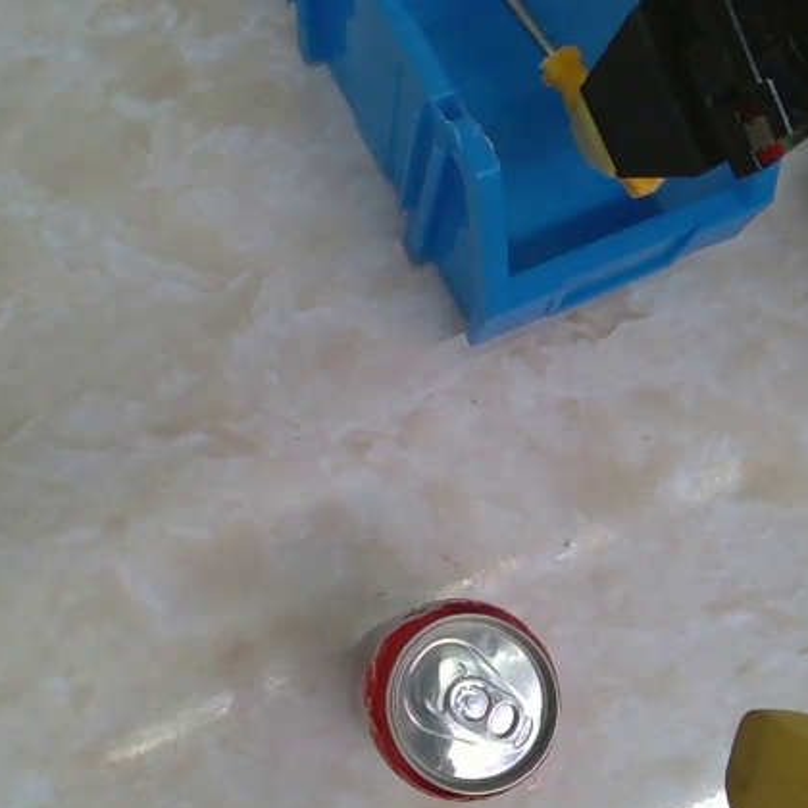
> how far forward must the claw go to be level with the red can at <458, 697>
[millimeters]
112 millimeters.
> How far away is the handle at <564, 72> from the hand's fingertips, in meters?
0.281 meters.
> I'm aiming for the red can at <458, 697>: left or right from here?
Right.
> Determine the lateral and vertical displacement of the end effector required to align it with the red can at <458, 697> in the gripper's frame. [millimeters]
Right by 33 millimeters, then down by 96 millimeters.
